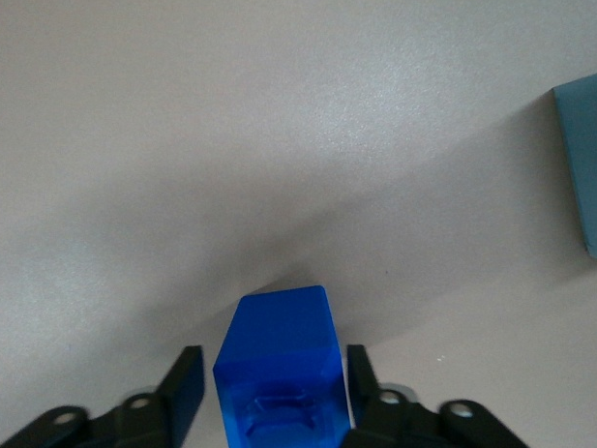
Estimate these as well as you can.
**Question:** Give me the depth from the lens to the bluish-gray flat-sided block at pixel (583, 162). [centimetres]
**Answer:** approx. 17.6 centimetres

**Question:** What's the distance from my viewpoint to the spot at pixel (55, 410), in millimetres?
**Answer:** approx. 102 millimetres

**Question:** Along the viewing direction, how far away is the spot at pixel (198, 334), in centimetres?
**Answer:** approx. 20.3 centimetres

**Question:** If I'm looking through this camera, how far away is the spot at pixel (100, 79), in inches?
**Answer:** approx. 7.3 inches

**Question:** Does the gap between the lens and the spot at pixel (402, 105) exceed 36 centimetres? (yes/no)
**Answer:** no

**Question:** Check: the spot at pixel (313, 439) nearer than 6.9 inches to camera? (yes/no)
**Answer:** yes

